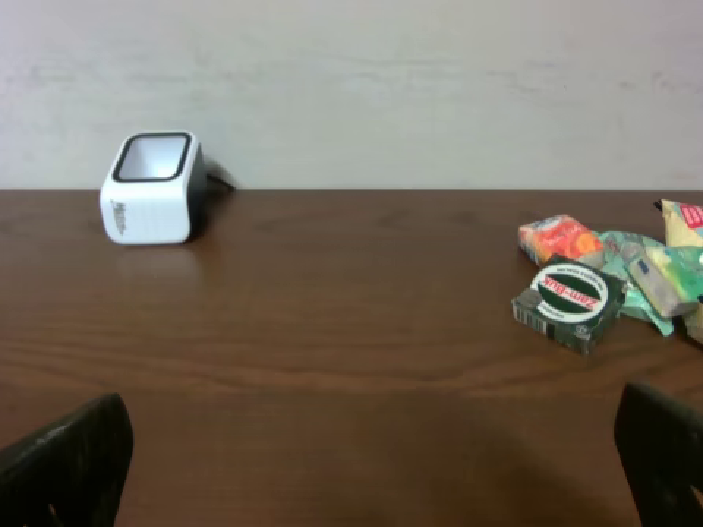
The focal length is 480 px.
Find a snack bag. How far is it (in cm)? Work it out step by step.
Location: (555, 234)
Edges: (518, 239), (599, 242)
Size in the image = sqrt((599 - 518)**2 + (242 - 239)**2) = 81 px
Real size ~ 7.2 cm
Depth = focal length * real size / size in the image = 480 * 7.2 / 81 = 42.7 cm
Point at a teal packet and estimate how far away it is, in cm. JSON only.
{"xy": [624, 243], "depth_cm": 42.7}
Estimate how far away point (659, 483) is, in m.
0.083
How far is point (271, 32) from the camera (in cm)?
53.1
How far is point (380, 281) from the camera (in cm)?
43.5
